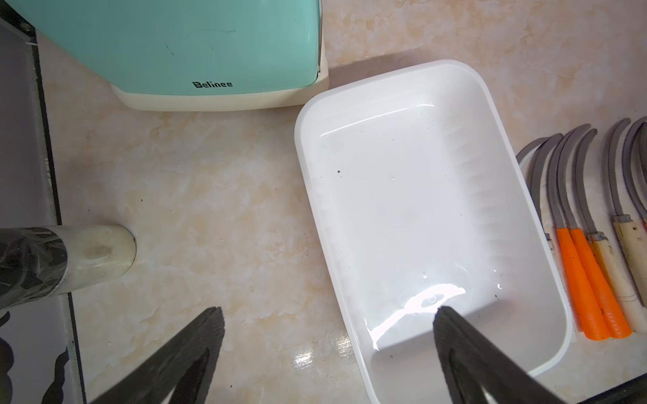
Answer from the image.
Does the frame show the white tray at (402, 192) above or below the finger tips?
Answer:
above
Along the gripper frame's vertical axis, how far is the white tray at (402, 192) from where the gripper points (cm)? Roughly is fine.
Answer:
6 cm down
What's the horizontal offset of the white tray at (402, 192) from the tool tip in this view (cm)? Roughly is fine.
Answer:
11 cm right
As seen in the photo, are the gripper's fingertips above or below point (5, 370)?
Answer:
above
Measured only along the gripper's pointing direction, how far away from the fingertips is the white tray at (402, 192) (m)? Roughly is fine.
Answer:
approx. 0.23 m
